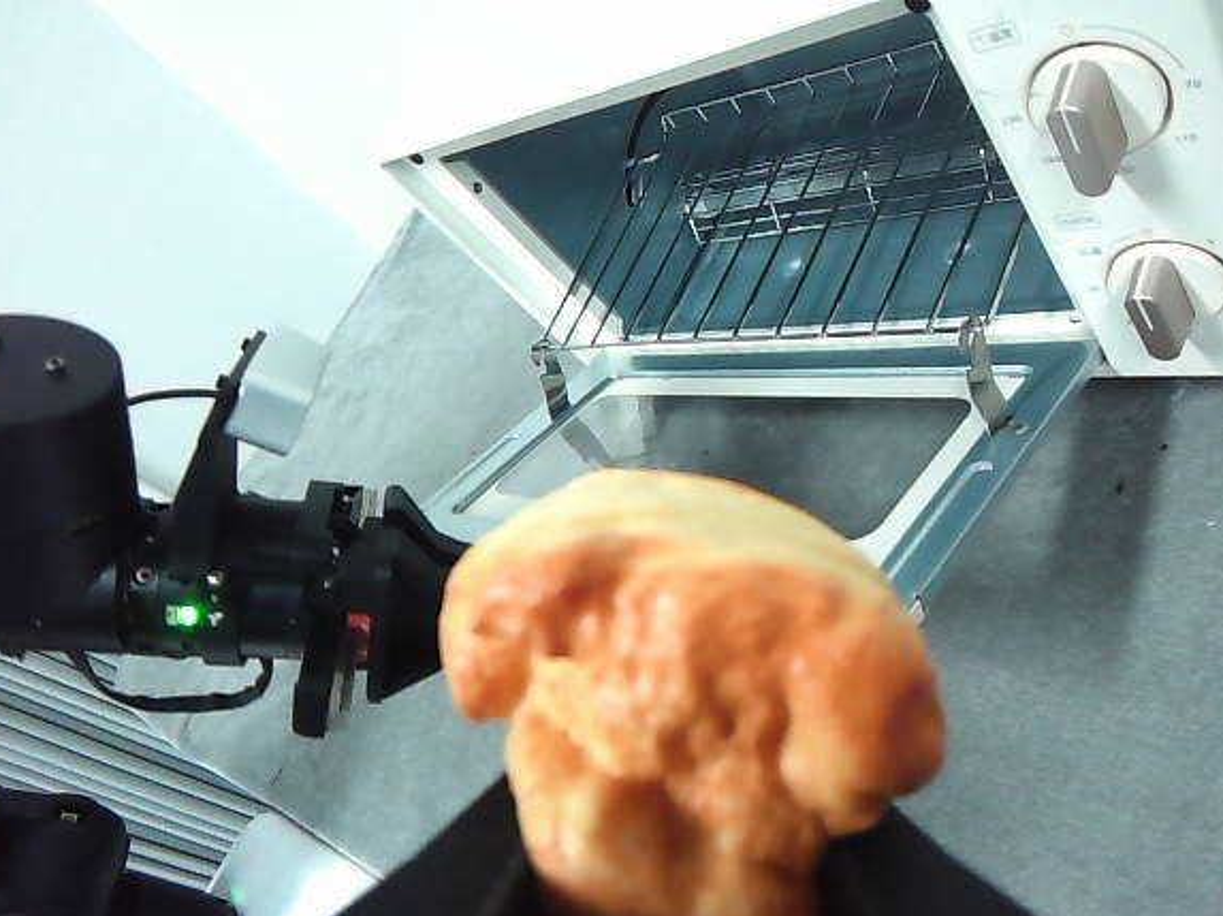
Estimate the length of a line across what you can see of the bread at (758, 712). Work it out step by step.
Physical size ≈ 3.8 cm
Opposite edges: (521, 826), (920, 635)
Size in the image = √((920 - 521)² + (826 - 635)²) = 442 px
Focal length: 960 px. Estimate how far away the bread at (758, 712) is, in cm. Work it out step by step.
Depth = focal length × physical size / size in the image = 960 × 3.8 / 442 = 8.3 cm
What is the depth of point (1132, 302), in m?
0.296
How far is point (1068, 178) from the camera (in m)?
0.286
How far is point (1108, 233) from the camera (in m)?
0.298
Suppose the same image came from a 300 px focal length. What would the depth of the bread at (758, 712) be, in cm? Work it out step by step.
Depth = focal length × physical size / size in the image = 300 × 3.8 / 442 = 2.6 cm
